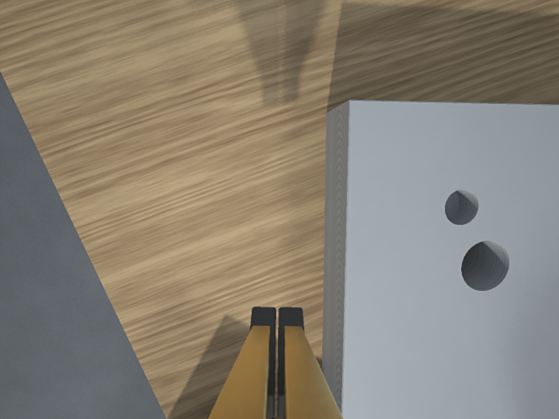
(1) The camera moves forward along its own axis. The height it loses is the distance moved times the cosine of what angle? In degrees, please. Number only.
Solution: 10
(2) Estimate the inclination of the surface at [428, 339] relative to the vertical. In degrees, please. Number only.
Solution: 90
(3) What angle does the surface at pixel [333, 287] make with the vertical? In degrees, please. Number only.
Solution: 0
